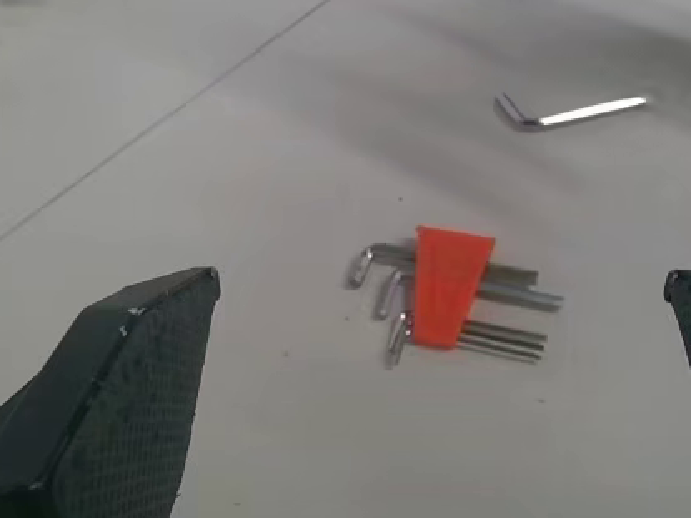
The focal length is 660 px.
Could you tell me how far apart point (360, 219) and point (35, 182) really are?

136 millimeters.

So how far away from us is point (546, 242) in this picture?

245 millimeters.

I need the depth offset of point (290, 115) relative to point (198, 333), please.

204 millimeters.

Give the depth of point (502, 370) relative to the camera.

210 millimeters.

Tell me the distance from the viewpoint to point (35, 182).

275 millimeters.

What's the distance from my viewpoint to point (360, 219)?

255 millimeters.

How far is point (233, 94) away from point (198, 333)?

235 millimeters.

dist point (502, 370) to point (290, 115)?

155 millimeters.

